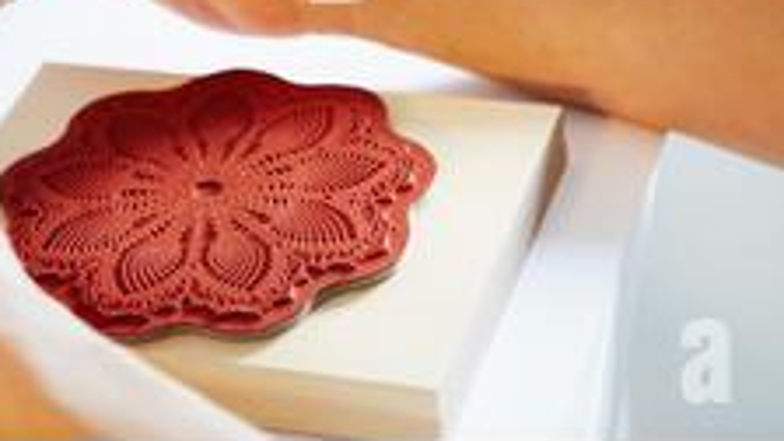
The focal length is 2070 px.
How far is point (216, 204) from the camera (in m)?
0.778
